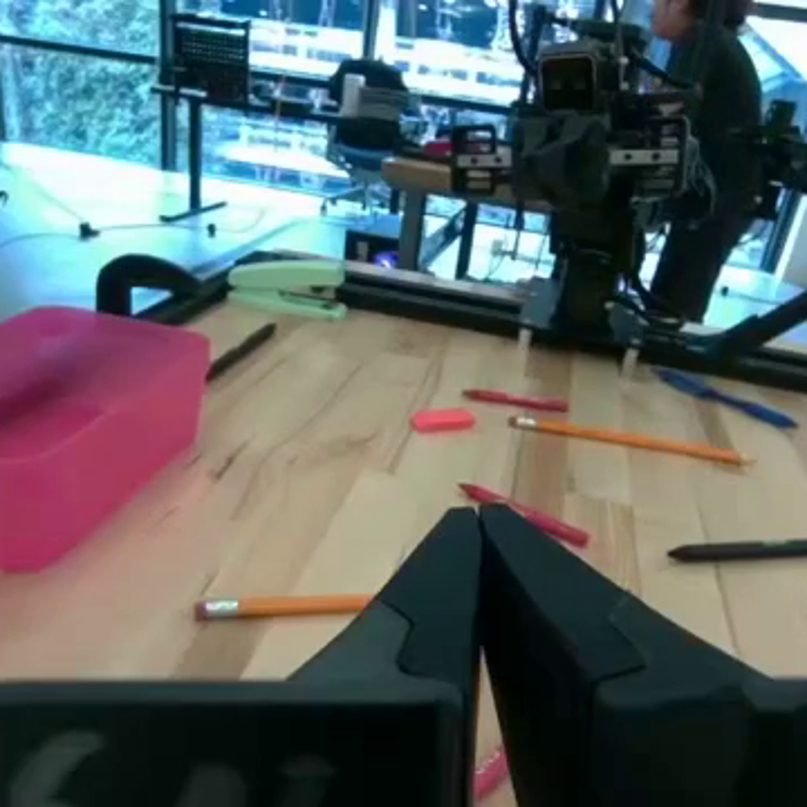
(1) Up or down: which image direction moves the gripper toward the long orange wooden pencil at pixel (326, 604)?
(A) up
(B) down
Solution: B
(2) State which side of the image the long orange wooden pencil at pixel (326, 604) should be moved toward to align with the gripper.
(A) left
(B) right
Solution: B
